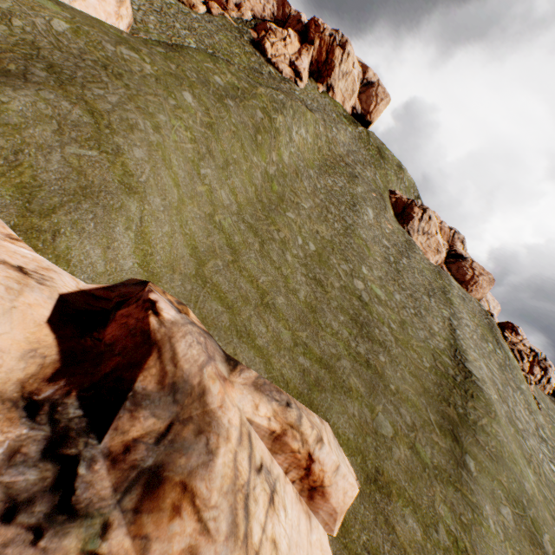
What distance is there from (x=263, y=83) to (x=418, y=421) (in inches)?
2011

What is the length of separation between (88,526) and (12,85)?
14.5 m

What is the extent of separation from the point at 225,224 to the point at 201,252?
3.72 metres

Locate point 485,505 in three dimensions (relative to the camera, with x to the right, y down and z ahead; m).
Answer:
(11.24, 12.32, 15.02)

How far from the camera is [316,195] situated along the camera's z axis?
32.1 m

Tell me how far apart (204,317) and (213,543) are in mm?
8271

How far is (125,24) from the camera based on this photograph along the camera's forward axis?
75.8ft

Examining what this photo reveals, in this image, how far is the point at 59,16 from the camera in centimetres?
1520

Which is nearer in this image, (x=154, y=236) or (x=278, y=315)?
(x=154, y=236)

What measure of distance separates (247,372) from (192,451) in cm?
365

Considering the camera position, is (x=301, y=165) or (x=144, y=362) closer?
(x=144, y=362)

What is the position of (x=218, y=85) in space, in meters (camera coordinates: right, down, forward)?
(-5.19, -17.05, 24.62)

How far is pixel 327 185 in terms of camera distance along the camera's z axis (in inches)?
1415

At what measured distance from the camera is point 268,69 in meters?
51.5

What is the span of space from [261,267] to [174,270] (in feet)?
21.6

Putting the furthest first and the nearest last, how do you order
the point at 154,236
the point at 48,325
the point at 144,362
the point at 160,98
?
1. the point at 160,98
2. the point at 154,236
3. the point at 48,325
4. the point at 144,362

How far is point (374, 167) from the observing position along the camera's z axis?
190ft

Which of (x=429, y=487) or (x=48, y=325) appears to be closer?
(x=48, y=325)

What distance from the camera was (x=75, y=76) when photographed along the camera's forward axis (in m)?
13.0

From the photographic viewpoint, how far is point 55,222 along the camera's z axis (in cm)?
928

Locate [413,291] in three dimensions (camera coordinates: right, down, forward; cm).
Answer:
(1599, 169, 3269)

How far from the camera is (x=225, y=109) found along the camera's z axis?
75.8 feet

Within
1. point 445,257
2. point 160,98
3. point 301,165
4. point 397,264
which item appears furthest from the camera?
point 445,257
